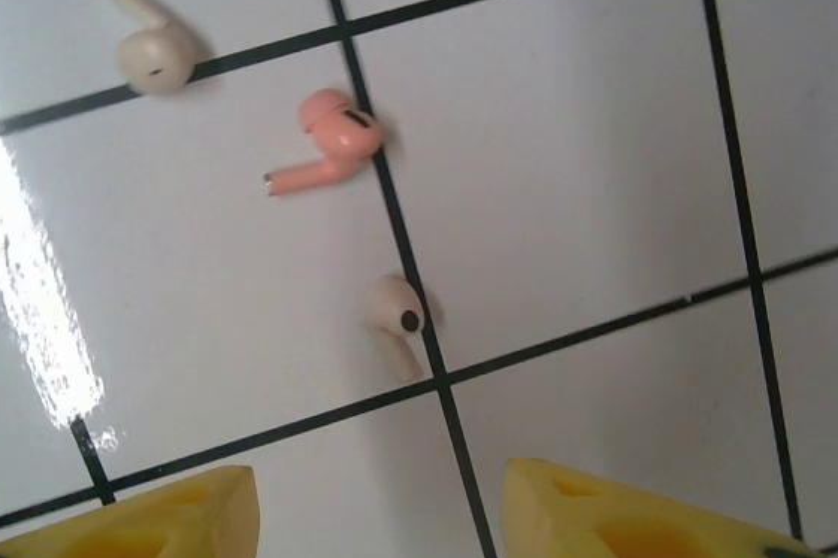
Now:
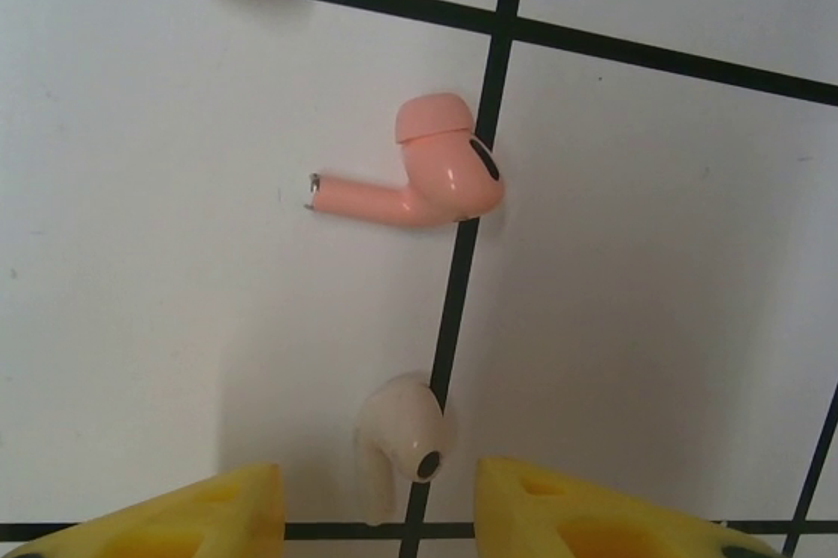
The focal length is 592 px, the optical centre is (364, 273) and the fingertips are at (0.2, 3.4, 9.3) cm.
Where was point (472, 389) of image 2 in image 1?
[434, 268]
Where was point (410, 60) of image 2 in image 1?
[293, 80]
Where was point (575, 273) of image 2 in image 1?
[472, 163]
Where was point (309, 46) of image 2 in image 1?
[231, 101]
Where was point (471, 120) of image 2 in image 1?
[345, 98]
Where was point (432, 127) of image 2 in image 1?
[318, 114]
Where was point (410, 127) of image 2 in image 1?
[306, 121]
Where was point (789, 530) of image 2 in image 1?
[750, 283]
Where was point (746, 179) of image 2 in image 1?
[566, 46]
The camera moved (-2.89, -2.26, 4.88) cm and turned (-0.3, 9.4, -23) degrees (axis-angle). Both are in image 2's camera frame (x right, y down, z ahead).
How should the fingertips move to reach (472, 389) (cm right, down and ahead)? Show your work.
In image 1: (434, 268)
Lens distortion: small
Corrected for the turn = (434, 268) rotated by (0.3, -9.4, 23) degrees = (336, 273)
Parallax in x = 336 - 472 = -136 px
Pixels from centre = 336 - 364 = -28 px
Depth = (focal length × move right - pixels from centre × move ahead) / parallax = (592 × (-2.89) - (-28) × 4.88) / (-136) = (-1710.88 - (-136.64)) / (-136) = -1574.24 / (-136) = 11.6 cm
Right of the camera = (x - centre x) × depth / focal length = (472 - 364) × 11.6 / 592 = 2.1 cm
Down from the camera = (y - centre y) × depth / focal length = (389 - 273) × 11.6 / 592 = 2.3 cm
Offset = (right, down, depth) - fingertips = (2.1, 2.3, 11.6) - (0.2, 3.4, 9.3) = (1.9, -1.1, 2.3) cm
Would closing now pinch that exact spot? no
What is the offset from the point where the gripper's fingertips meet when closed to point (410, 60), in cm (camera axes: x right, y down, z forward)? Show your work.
In image 1: (293, 80)
Lens distortion: small
Corrected for the turn = (293, 80) rotated by (0.3, -9.4, 23) degrees = (279, 40)
Parallax in x = 279 - 410 = -131 px
Pixels from centre = 279 - 364 = -85 px
Depth = (focal length × move right - pixels from centre × move ahead) / parallax = (592 × (-2.89) - (-85) × 4.88) / (-131) = (-1710.88 - (-414.8)) / (-131) = -1296.08 / (-131) = 9.9 cm
Right of the camera = (x - centre x) × depth / focal length = (410 - 364) × 9.9 / 592 = 0.8 cm
Down from the camera = (y - centre y) × depth / focal length = (60 - 273) × 9.9 / 592 = -3.6 cm
Offset = (right, down, depth) - fingertips = (0.8, -3.6, 9.9) - (0.2, 3.4, 9.3) = (0.6, -7.0, 0.6) cm
Would closing now pinch that exact spot? no
